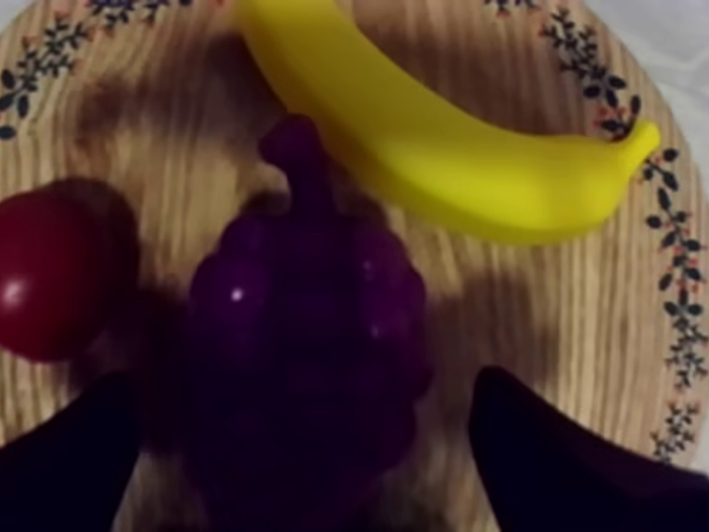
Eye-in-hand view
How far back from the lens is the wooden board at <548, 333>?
around 17.6 cm
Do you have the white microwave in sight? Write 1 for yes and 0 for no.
0
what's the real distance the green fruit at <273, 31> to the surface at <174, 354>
not in frame
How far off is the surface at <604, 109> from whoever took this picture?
around 16.9 cm
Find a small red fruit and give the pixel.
<33, 276>
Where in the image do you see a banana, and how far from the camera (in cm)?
<443, 140>, 13.8 cm
